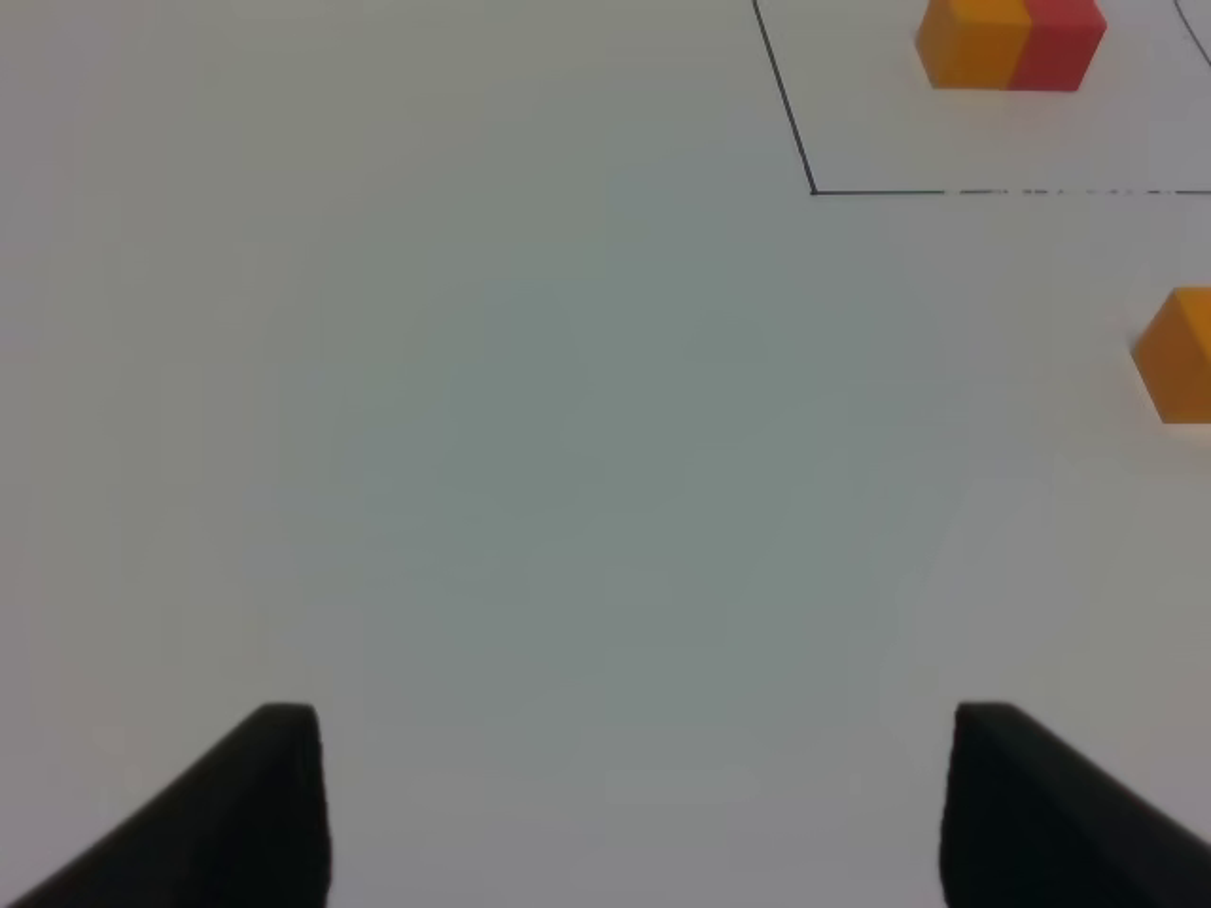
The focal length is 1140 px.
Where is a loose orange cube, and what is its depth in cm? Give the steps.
Pixel: (1181, 354)
Opposite edges: (1171, 294), (1171, 422)
Span in the image = 422 - 294 = 128 px
Real span ≈ 4.2 cm
Depth = focal length * real span / span in the image = 1140 * 4.2 / 128 = 37.4 cm
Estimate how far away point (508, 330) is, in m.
0.390
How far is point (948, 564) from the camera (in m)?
0.346
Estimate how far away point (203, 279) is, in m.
0.392
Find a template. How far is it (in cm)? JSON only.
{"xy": [899, 142], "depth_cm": 47.0}
